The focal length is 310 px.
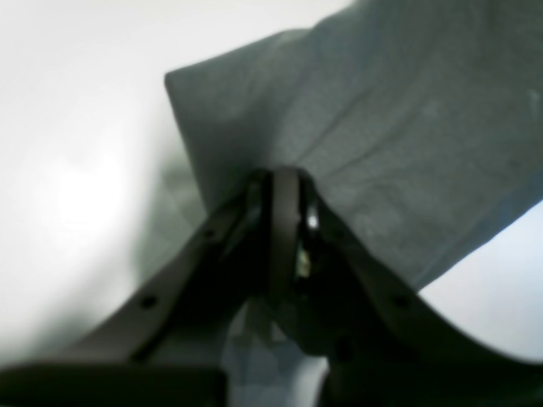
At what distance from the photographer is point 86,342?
5.5 centimetres

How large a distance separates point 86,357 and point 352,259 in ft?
0.19

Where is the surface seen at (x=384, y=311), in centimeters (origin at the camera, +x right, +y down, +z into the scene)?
(2.3, 2.2, 6.1)

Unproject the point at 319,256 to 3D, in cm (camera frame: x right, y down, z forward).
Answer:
(1.4, 1.6, 9.1)

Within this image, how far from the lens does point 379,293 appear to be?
2.61 inches

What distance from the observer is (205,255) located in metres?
0.08

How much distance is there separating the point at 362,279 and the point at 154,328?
0.04m

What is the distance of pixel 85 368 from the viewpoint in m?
0.04

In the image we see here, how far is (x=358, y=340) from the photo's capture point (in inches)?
2.75

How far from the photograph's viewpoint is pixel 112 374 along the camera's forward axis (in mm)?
40

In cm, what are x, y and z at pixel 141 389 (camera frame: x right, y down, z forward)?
(-1.7, 2.4, 3.9)

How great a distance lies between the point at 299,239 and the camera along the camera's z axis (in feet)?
0.32

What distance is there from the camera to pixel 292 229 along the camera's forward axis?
9.7 cm

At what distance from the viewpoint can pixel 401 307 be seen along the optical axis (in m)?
0.06
